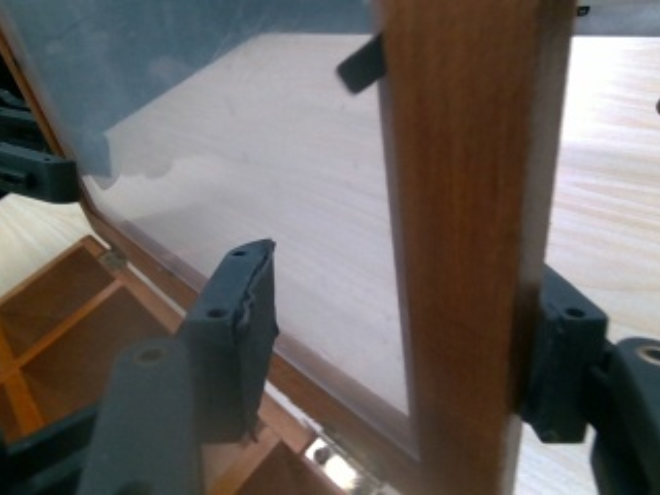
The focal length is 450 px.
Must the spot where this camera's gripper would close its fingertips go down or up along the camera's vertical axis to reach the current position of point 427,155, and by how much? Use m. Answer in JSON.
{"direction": "up", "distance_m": 0.020}

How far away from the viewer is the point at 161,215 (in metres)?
0.16

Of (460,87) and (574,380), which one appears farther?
(574,380)

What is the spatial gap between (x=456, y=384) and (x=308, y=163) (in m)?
0.04

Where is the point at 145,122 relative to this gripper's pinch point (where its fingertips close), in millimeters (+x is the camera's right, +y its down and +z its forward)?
(-64, -45, 18)

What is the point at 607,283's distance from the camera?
0.643ft

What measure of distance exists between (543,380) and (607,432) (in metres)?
0.01

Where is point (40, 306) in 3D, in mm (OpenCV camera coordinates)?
(-157, 32, 243)

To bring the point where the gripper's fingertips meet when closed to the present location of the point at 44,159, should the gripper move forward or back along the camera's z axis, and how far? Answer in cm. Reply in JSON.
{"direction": "forward", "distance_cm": 9.3}

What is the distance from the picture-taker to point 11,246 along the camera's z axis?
15.99 inches

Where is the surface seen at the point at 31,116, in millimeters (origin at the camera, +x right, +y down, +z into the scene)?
(-163, -72, 246)

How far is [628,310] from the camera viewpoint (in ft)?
0.61

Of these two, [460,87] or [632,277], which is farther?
[632,277]

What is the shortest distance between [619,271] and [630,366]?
6.36 inches

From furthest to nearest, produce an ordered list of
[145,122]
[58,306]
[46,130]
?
[58,306] > [46,130] > [145,122]

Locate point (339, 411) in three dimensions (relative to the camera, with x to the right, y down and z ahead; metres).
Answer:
(0.002, 0.038, 0.103)

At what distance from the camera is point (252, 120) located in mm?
82

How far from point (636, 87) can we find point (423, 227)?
0.31 meters

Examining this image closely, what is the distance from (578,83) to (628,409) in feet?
1.03

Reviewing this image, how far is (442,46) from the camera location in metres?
0.05

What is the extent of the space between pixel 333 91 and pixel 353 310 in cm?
3.9

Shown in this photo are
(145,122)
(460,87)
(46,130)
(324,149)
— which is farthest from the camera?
(46,130)

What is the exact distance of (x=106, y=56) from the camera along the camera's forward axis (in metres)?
0.13

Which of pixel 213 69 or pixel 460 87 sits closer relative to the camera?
pixel 460 87

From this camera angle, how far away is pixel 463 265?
0.06 m

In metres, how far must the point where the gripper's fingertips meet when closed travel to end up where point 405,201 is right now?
0.05

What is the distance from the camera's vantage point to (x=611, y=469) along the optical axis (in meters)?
0.07
